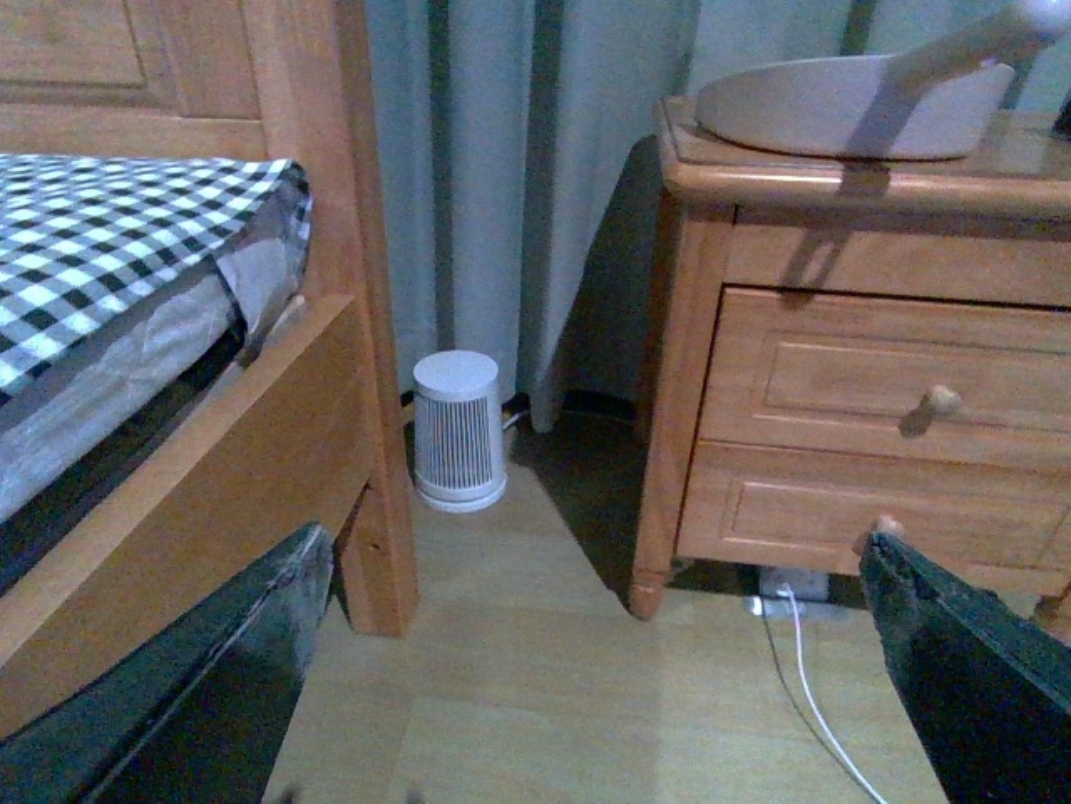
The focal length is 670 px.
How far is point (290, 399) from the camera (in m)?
0.39
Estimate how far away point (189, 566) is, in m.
0.29
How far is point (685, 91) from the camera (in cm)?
76.6
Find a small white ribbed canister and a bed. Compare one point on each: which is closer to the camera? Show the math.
Small white ribbed canister: pixel (456, 427), depth: about 84.8 cm
Bed: pixel (117, 235), depth: about 30.8 cm
Depths: 30.8 < 84.8
Answer: bed
